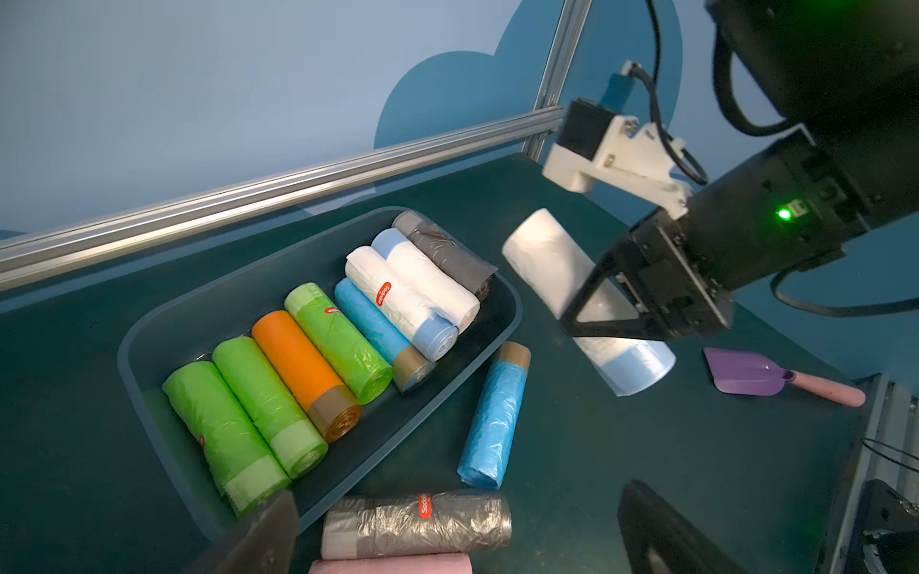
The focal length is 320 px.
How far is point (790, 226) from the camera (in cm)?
14.9
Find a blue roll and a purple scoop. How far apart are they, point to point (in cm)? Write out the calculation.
Blue roll: pixel (486, 453), depth ~ 30.0 cm
Purple scoop: pixel (745, 373), depth ~ 43.4 cm
Offset in the image plane ~ 36.8 cm
Depth offset = 43.4 - 30.0 = 13.4 cm
Total distance = sqrt(offset in the image plane**2 + depth offset**2) = sqrt(36.8**2 + 13.4**2) = 39.2 cm
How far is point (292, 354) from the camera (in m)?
0.322
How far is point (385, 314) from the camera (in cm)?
35.0
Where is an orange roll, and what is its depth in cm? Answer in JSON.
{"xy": [327, 399], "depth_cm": 29.9}
